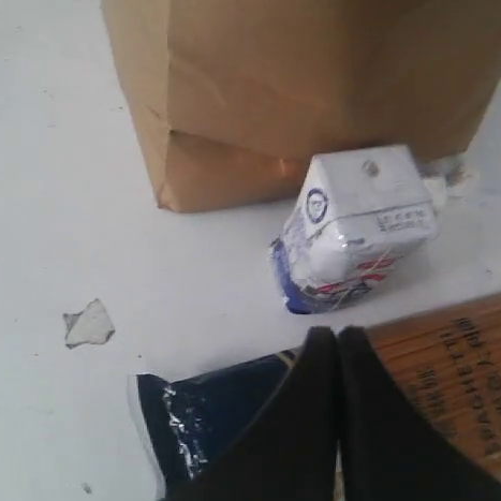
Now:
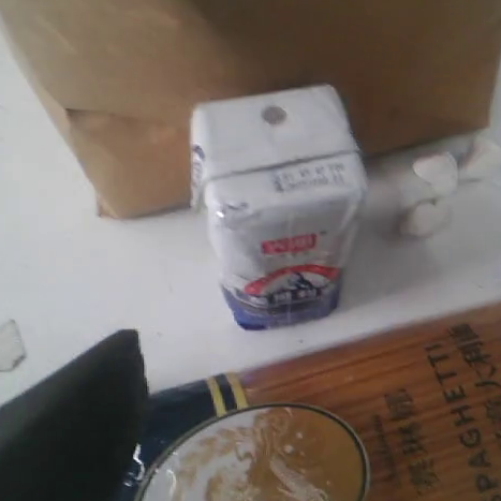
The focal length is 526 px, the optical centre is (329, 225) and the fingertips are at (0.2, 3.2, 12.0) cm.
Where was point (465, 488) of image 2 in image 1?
[475, 437]
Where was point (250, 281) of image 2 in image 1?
[329, 284]
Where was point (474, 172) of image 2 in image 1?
[459, 191]
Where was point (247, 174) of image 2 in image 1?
[360, 216]
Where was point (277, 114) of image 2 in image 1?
[373, 168]
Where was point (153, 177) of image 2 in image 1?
[227, 187]
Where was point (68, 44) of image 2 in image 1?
[222, 100]
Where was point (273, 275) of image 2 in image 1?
[347, 280]
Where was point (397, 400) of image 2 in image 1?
[425, 375]
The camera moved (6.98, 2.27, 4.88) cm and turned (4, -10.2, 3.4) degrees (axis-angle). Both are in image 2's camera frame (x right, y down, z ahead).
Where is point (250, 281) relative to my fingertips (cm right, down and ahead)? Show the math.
Same point in image 1: (329, 284)
Lens distortion: small
With the camera's turn undone = (329, 284) rotated by (-4, 10.2, -3.4) degrees = (429, 320)
Shift in x = 429 - 250 = 179 px
Pixels from centre = 429 - 329 = 100 px
Depth = (focal length · move right - pixels from centre · move ahead) / shift = (526 · 6.98 - 100 · 4.88) / 179 = (3671.48 - 488) / 179 = 3183.48 / 179 = 17.8 cm
Right of the camera = (x - centre x) · depth / focal length = (250 - 329) · 17.8 / 526 = -2.7 cm
Down from the camera = (y - centre y) · depth / focal length = (281 - 225) · 17.8 / 526 = 1.9 cm
Offset = (right, down, depth) - fingertips = (-2.7, 1.9, 17.8) - (0.2, 3.2, 12.0) = (-2.9, -1.3, 5.8) cm
Between the fingers? no
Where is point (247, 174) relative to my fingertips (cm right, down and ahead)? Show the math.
Same point in image 1: (360, 216)
Lens distortion: small
With the camera's turn undone = (360, 216) rotated by (-4, 10.2, -3.4) degrees = (457, 248)
Shift in x = 457 - 247 = 210 px
Pixels from centre = 457 - 329 = 128 px
Depth = (focal length · move right - pixels from centre · move ahead) / shift = (526 · 6.98 - 128 · 4.88) / 210 = (3671.48 - 624.64) / 210 = 3046.84 / 210 = 14.5 cm
Right of the camera = (x - centre x) · depth / focal length = (247 - 329) · 14.5 / 526 = -2.3 cm
Down from the camera = (y - centre y) · depth / focal length = (174 - 225) · 14.5 / 526 = -1.4 cm
Offset = (right, down, depth) - fingertips = (-2.3, -1.4, 14.5) - (0.2, 3.2, 12.0) = (-2.5, -4.6, 2.5) cm
Between the fingers? no
